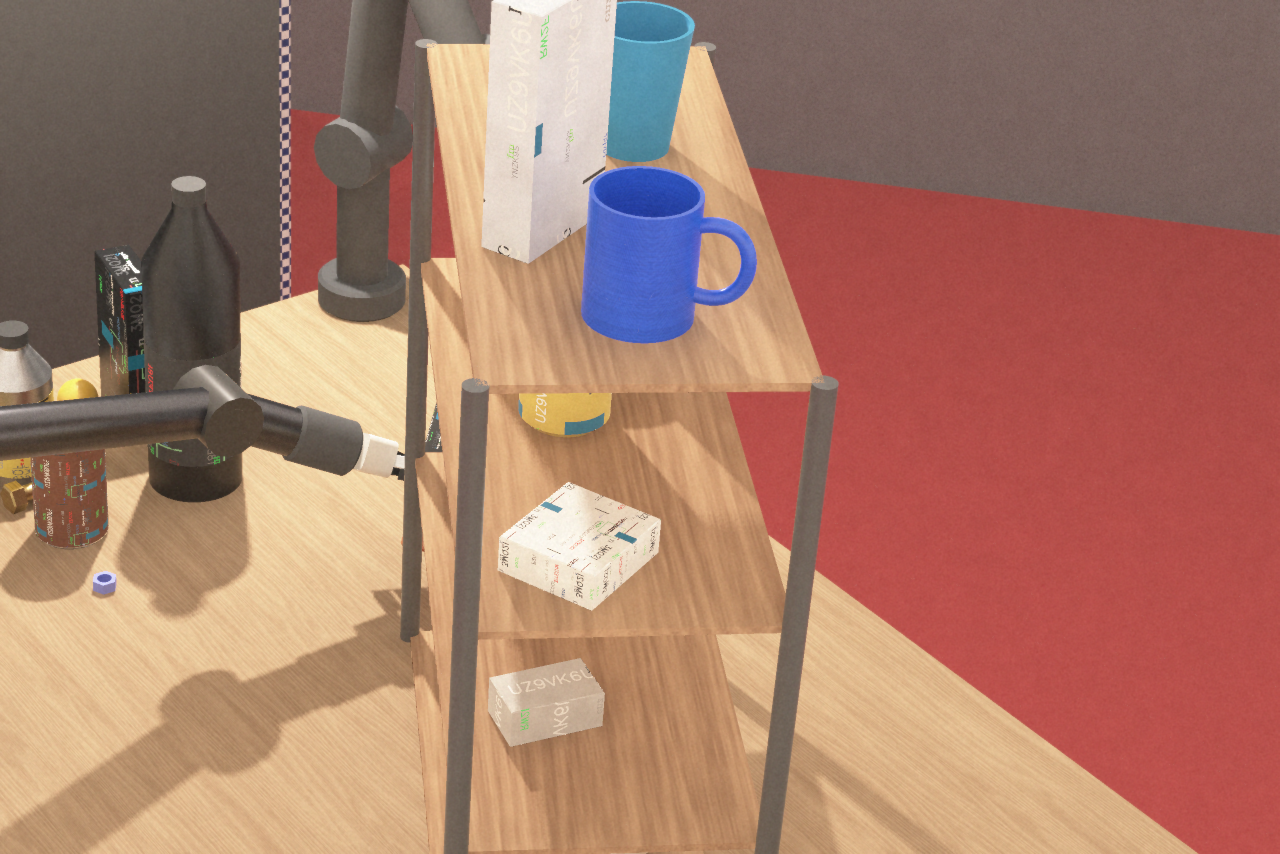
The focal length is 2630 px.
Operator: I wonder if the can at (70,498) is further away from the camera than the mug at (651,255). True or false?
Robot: true
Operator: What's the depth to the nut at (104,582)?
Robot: approx. 2.33 metres
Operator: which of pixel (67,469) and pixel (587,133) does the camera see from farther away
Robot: pixel (67,469)
